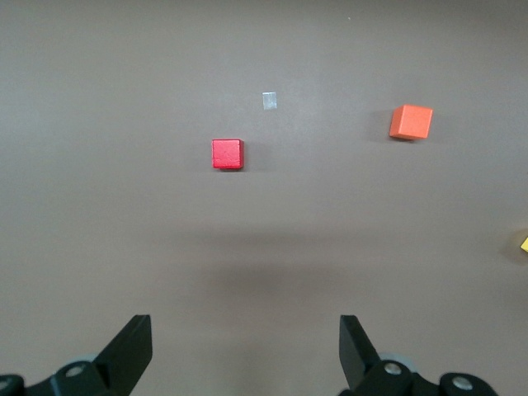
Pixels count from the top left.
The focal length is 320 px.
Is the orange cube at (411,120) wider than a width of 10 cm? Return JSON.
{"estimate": false}

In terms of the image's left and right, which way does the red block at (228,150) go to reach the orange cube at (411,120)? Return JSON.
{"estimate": "right"}

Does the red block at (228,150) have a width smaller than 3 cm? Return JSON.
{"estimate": false}

